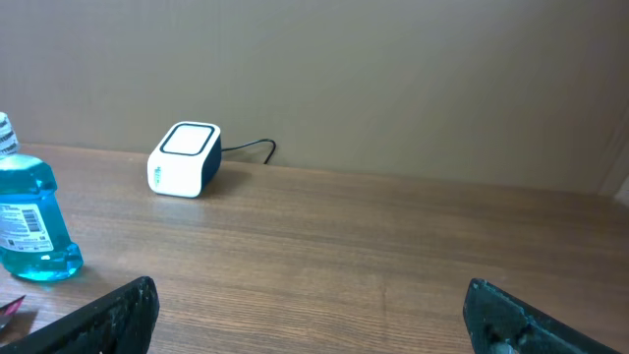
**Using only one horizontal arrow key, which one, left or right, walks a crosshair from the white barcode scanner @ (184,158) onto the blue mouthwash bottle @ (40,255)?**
Left.

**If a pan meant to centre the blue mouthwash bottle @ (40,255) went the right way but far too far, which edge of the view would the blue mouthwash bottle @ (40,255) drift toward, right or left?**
Right.

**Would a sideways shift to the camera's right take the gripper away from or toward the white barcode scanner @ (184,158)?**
Away from.

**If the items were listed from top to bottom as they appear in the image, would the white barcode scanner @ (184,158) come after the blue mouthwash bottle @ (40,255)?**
No.

